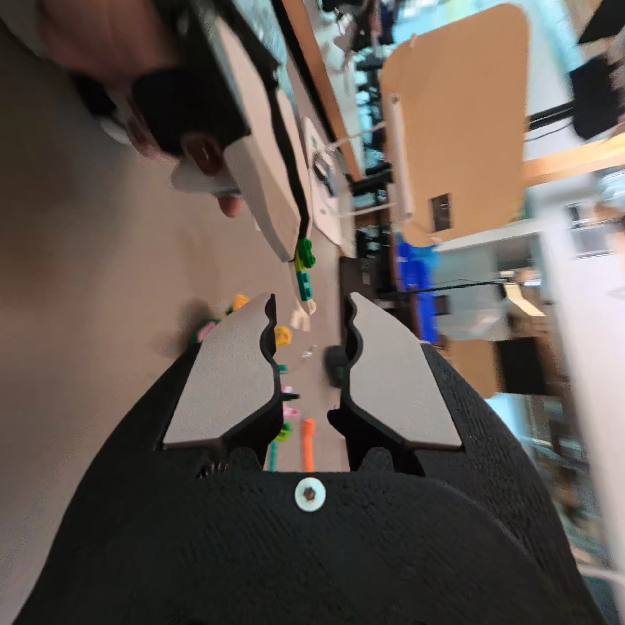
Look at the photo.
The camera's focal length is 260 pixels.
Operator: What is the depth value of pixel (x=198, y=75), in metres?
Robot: 0.094
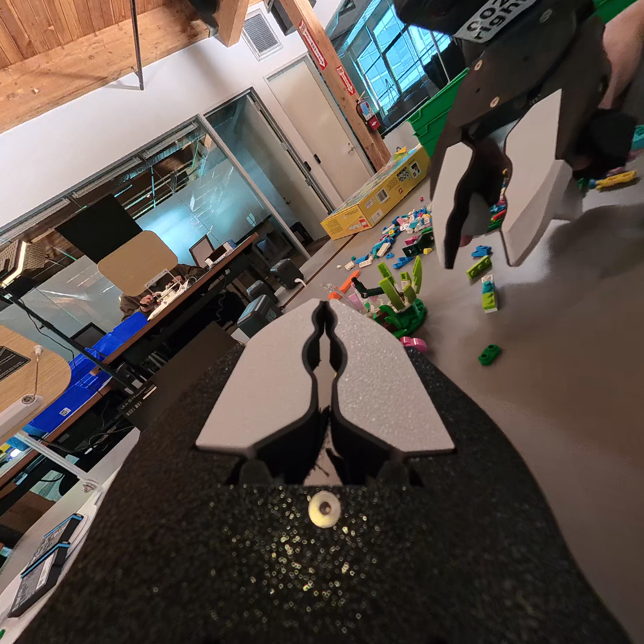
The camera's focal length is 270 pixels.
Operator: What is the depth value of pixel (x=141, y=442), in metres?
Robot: 0.064
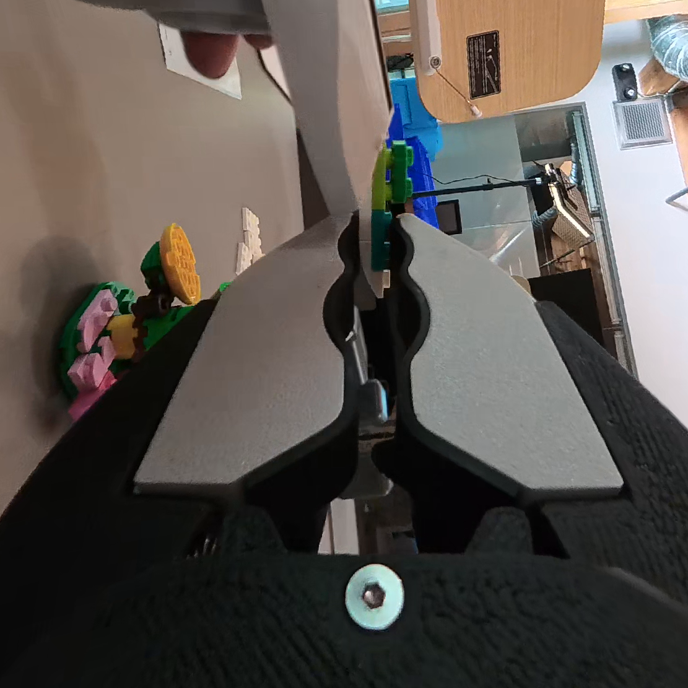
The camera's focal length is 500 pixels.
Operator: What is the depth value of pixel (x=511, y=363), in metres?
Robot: 0.082
